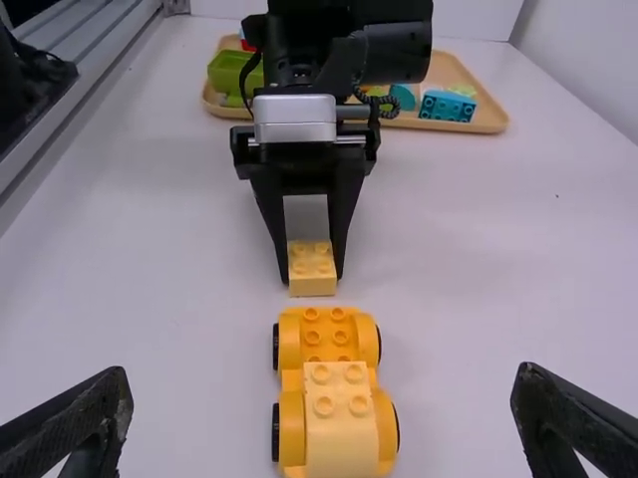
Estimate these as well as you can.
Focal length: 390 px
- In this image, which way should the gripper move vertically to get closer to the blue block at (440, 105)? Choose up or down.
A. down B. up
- B
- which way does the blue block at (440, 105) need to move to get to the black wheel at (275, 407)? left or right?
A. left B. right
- A
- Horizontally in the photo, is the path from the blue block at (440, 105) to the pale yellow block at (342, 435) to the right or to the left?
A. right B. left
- B
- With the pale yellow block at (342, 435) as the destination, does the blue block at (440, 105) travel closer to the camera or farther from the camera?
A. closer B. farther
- A
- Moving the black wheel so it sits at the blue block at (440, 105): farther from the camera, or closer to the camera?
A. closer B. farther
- B
